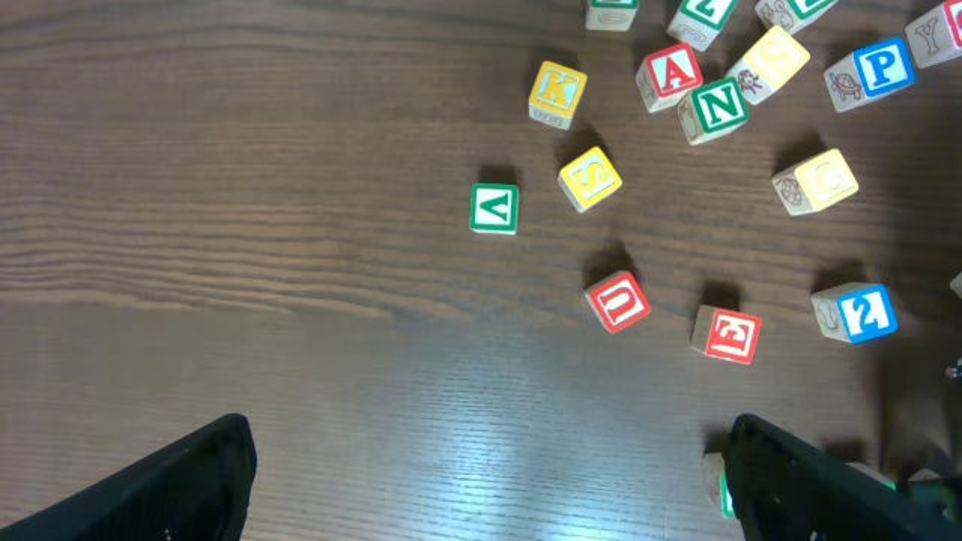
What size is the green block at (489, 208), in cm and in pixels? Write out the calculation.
Physical size ≈ 3.1 cm
Edge pixels: (470, 207), (518, 210)
Size in pixels = √((518 − 470)² + (210 − 207)²) = 48 px
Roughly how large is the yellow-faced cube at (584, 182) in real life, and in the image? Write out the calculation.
Physical size ≈ 3.3 cm
Edge pixels: (567, 194), (611, 164)
Size in pixels = √((611 − 567)² + (194 − 164)²) = 53 px
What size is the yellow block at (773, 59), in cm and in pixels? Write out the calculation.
Physical size ≈ 3.0 cm
Edge pixels: (759, 74), (794, 39)
Size in pixels = √((794 − 759)² + (74 − 39)²) = 49 px
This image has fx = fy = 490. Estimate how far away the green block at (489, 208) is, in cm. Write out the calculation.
Depth = focal length × physical size / size in pixels = 490 × 3.1 / 48 = 31.6 cm
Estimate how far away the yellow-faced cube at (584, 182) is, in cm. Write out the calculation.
Depth = focal length × physical size / size in pixels = 490 × 3.3 / 53 = 30.5 cm
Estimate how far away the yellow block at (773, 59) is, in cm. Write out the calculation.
Depth = focal length × physical size / size in pixels = 490 × 3.0 / 49 = 30.0 cm
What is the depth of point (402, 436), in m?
0.36
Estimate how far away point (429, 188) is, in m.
0.35
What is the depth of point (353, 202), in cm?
35.8
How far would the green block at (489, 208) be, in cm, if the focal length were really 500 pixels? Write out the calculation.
Depth = focal length × physical size / size in pixels = 500 × 3.1 / 48 = 32.3 cm
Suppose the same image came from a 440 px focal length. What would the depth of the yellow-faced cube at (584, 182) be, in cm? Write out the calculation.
Depth = focal length × physical size / size in pixels = 440 × 3.3 / 53 = 27.4 cm
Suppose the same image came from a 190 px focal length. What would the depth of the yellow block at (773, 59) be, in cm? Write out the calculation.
Depth = focal length × physical size / size in pixels = 190 × 3.0 / 49 = 11.6 cm
